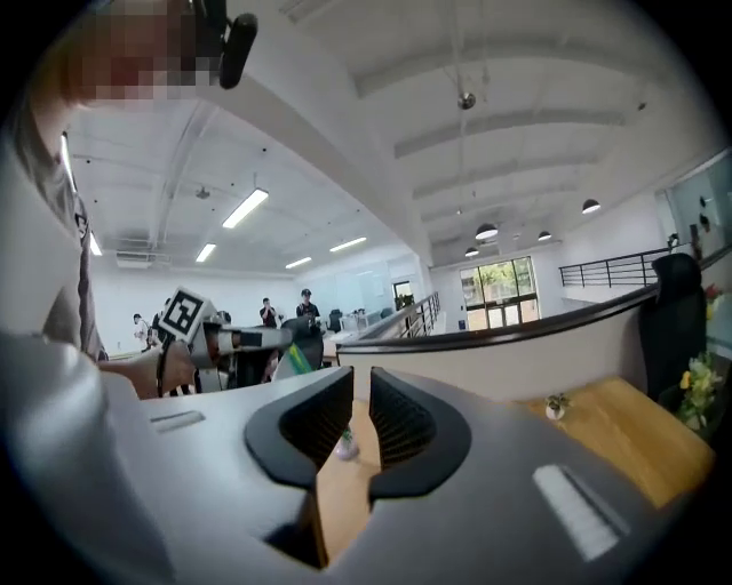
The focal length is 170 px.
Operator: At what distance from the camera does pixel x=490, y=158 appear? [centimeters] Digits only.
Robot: 276.6
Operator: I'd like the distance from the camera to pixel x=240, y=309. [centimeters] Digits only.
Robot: 530.6
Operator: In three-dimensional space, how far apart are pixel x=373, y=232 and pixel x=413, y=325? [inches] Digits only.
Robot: 174.9
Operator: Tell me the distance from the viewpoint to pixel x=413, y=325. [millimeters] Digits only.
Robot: 2301
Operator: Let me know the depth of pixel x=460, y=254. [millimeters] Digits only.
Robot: 6640
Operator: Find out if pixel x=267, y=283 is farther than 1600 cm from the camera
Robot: no
